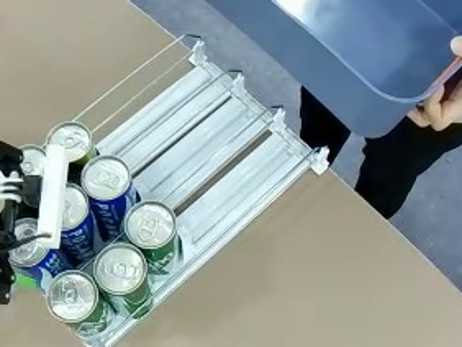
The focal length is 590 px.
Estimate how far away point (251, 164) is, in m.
0.74
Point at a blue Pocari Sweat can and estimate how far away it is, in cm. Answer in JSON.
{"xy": [112, 192], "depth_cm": 59.3}
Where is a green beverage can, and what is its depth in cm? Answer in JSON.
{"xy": [79, 305], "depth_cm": 55.5}
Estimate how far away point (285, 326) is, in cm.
67.1
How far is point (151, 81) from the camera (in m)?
0.81
